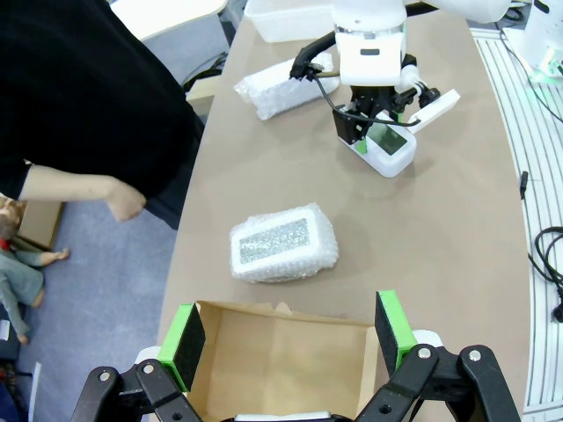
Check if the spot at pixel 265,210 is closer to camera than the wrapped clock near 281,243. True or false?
False.

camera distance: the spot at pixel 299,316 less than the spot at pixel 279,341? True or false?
True.

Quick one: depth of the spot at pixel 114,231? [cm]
Approx. 190 cm.

